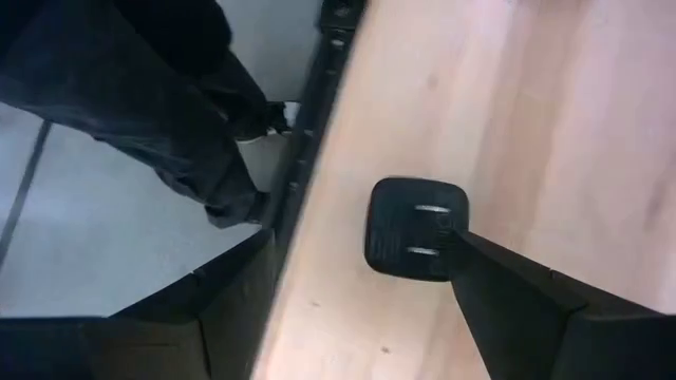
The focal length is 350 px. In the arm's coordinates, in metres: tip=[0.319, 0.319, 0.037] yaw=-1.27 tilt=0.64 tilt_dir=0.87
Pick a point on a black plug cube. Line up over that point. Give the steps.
Black plug cube: pixel (415, 228)
Where the gripper would land: (375, 248)
Offset right in the picture ≈ 0.013 m
Offset up in the picture ≈ 0.007 m
Picture right, in the arm's axes = (cos(yaw), sin(yaw)) = (cos(-1.27), sin(-1.27)) = (0.296, -0.955)
Picture up, in the arm's axes = (-sin(yaw), cos(yaw)) = (0.955, 0.296)
Move = offset right × picture right + offset up × picture up = 0.013 × (0.296, -0.955) + 0.007 × (0.955, 0.296) = (0.011, -0.010) m
Goal = tip + move = (0.319, 0.319) + (0.011, -0.010) = (0.330, 0.309) m
Length of the move = √(0.011² + (-0.010)²) = 0.015 m
Lined up already (within 0.02 m)? 0.015 < 0.02, so yes
